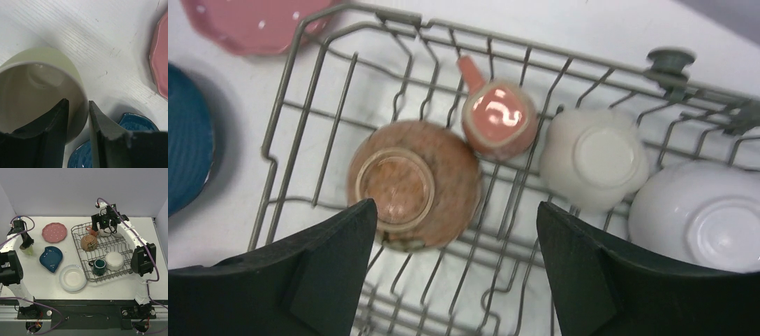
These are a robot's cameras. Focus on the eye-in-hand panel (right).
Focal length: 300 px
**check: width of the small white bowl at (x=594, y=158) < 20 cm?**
Yes

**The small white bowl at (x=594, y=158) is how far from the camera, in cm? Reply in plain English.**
The small white bowl at (x=594, y=158) has a depth from the camera of 24.3 cm.

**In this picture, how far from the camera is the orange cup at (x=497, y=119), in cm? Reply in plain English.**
The distance from the camera to the orange cup at (x=497, y=119) is 20.7 cm.

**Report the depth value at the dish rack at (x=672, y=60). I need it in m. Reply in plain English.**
The dish rack at (x=672, y=60) sits 0.205 m from the camera.

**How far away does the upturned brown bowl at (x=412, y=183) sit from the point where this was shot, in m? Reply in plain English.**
Measured from the camera, the upturned brown bowl at (x=412, y=183) is 0.240 m away.

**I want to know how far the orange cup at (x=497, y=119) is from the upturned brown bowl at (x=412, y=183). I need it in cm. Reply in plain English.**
From the orange cup at (x=497, y=119) to the upturned brown bowl at (x=412, y=183) it is 8.5 cm.

